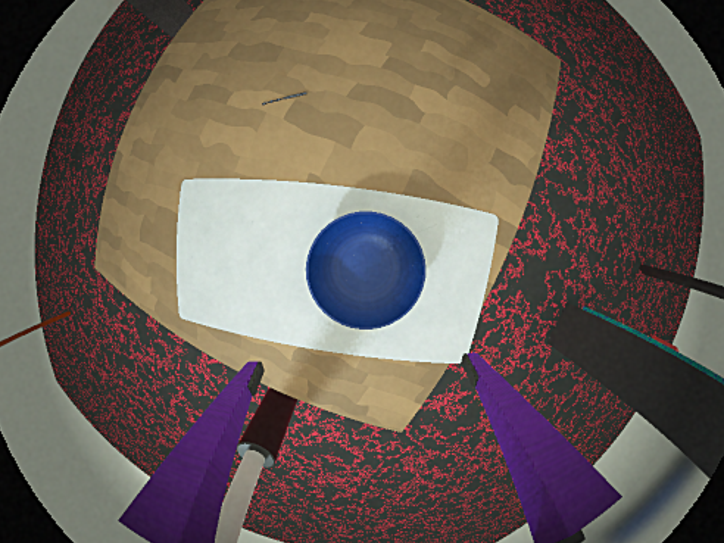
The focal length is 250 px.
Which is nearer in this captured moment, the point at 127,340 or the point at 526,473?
the point at 526,473

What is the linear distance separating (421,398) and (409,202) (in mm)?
317

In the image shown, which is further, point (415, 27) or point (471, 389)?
point (471, 389)

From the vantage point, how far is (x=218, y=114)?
0.298m

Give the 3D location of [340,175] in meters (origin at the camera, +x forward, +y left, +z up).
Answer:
(0.318, 0.029, 0.129)

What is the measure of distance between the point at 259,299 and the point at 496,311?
1.308 m

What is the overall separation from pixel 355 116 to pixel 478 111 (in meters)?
0.188

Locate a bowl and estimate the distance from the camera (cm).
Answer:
(365,270), 33.6 cm

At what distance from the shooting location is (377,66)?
28.4 cm

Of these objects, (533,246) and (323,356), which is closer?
(323,356)

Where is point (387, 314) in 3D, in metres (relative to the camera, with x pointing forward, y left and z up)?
(0.319, -0.033, -0.055)

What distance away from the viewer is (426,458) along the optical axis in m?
1.492

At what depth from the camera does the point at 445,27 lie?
0.261 meters

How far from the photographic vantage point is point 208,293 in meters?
0.351

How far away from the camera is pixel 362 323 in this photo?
0.315 metres

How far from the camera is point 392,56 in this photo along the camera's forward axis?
280mm

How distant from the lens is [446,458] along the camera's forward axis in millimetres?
1496

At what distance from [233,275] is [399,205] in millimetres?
265
